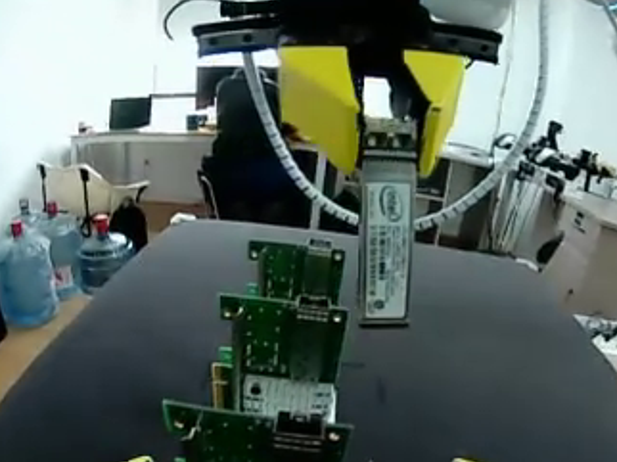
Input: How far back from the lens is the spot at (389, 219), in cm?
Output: It's roughly 14.0 cm from the lens.
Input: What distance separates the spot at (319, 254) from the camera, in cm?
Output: 25.6 cm, roughly.
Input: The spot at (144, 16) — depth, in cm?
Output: 272.6 cm from the camera.
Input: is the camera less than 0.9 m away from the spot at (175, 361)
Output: Yes.
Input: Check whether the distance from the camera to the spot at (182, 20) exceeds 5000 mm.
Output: No.
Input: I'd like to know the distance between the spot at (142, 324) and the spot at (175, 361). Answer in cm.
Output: My estimate is 7.9 cm.
